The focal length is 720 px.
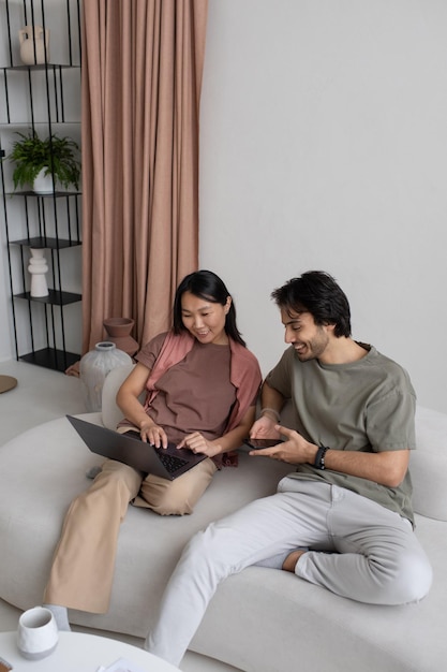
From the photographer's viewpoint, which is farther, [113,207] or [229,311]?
[113,207]

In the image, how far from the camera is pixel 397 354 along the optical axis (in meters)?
3.02

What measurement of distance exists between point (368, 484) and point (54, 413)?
2.07 m

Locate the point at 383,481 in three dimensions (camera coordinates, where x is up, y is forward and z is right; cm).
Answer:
(-35, 175, 39)

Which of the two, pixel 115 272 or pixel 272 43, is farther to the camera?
pixel 115 272

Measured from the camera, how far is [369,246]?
2.97 m

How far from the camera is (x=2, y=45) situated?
3.85 meters

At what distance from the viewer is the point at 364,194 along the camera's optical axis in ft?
9.64

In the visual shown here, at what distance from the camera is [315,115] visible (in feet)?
9.79

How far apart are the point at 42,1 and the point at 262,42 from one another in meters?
1.30

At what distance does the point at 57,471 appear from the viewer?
84.0 inches

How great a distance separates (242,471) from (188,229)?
1585 millimetres

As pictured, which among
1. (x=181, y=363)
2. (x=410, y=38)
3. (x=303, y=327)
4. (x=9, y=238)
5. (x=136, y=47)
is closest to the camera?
(x=303, y=327)

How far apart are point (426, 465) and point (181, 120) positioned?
2.03 metres

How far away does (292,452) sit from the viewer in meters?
1.84

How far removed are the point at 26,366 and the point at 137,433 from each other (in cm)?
224

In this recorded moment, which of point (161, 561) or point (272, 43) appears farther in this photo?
point (272, 43)

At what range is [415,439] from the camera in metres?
1.79

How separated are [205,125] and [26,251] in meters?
1.46

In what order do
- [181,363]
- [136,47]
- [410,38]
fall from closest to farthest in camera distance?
[181,363]
[410,38]
[136,47]

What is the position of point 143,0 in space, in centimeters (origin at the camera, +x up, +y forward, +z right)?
(148, 320, -36)

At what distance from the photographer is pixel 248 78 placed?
3.13 m

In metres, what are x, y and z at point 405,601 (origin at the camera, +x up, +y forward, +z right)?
(-0.57, 1.56, 0.39)
